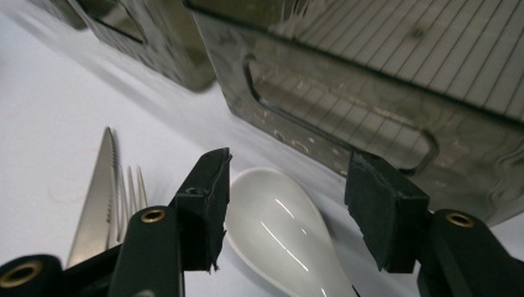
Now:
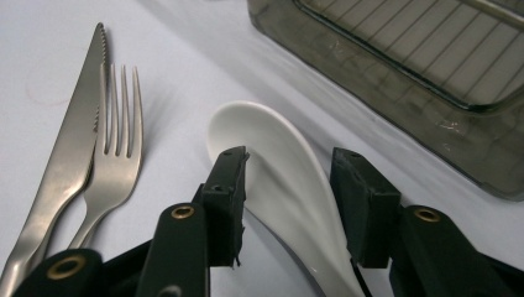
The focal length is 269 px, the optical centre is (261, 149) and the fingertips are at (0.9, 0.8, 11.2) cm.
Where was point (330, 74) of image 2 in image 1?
[299, 147]
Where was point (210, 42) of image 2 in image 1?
[198, 131]
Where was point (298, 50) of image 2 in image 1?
[269, 129]
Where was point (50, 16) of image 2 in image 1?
[66, 126]
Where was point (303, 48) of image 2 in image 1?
[273, 129]
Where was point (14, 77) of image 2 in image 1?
[38, 182]
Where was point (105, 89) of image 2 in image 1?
[115, 184]
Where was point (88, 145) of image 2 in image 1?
[103, 235]
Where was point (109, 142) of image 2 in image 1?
[120, 231]
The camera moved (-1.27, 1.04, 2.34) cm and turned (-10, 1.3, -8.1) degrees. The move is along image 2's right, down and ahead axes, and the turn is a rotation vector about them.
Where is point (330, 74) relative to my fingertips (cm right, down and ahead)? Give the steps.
Match in image 1: (299, 147)
Lens distortion: small
With the camera's turn undone = (299, 147) rotated by (10, -1.3, 8.1) degrees = (297, 105)
Shift in x = 297 - 330 = -33 px
Pixels from centre = 297 - 261 = 36 px
Depth = (focal length · move right - pixels from centre · move ahead) / shift = (269 · (-1.27) - 36 · 2.34) / (-33) = (-341.63 - 84.24) / (-33) = -425.87 / (-33) = 12.9 cm
Right of the camera = (x - centre x) · depth / focal length = (330 - 261) · 12.9 / 269 = 3.3 cm
Down from the camera = (y - centre y) · depth / focal length = (74 - 149) · 12.9 / 269 = -3.6 cm
From the fingertips = (right, down, depth) - fingertips = (3.3, -3.6, 12.9) - (0.9, 0.8, 11.2) = (2.4, -4.4, 1.7) cm
Would the fingertips close on that exact spot? no
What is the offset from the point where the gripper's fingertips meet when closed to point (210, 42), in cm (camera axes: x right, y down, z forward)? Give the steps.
Match in image 1: (198, 131)
Lens distortion: small
With the camera's turn undone = (198, 131) rotated by (10, -1.3, 8.1) degrees = (196, 73)
Shift in y = 73 - 42 = 31 px
Pixels from centre = 73 - 149 = -76 px
Depth = (focal length · move down - pixels from centre · move ahead) / shift = (269 · 1.04 - (-76) · 2.34) / 31 = (279.76 - (-177.84)) / 31 = 457.6 / 31 = 14.8 cm
Right of the camera = (x - centre x) · depth / focal length = (210 - 261) · 14.8 / 269 = -2.8 cm
Down from the camera = (y - centre y) · depth / focal length = (42 - 149) · 14.8 / 269 = -5.9 cm
From the fingertips = (right, down, depth) - fingertips = (-2.8, -5.9, 14.8) - (0.9, 0.8, 11.2) = (-3.7, -6.7, 3.6) cm
Would the fingertips close on that exact spot? no
